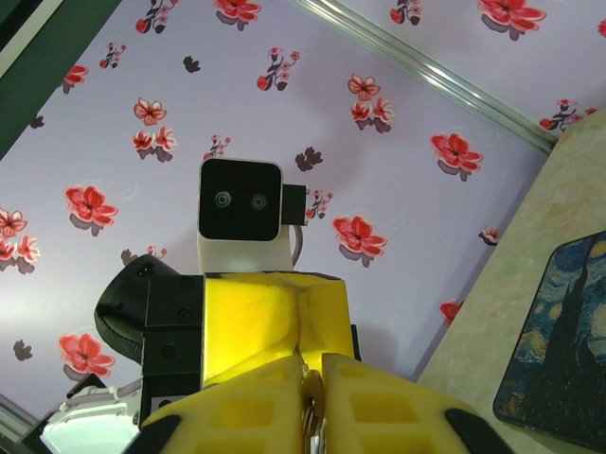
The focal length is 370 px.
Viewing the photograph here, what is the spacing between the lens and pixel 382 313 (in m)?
0.743

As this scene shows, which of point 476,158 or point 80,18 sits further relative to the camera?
point 80,18

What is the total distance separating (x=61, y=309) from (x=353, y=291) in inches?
23.11

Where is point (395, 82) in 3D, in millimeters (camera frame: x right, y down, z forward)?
(195, -315, 798)

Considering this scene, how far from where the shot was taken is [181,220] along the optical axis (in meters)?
0.757

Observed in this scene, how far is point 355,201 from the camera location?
30.28 inches

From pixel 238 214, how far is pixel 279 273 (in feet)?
0.144

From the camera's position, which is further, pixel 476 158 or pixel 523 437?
pixel 476 158

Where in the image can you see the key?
(312, 394)

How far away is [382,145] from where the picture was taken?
783mm

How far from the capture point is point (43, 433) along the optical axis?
377mm

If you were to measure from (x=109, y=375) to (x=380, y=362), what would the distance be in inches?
20.92

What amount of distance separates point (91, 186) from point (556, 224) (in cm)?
85.1

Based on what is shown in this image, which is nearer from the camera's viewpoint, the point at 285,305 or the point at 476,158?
the point at 285,305

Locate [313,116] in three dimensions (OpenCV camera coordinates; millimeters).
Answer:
(18, -237, 789)

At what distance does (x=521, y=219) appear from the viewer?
2.150 feet

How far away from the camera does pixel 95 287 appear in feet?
2.420

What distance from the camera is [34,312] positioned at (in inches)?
28.61
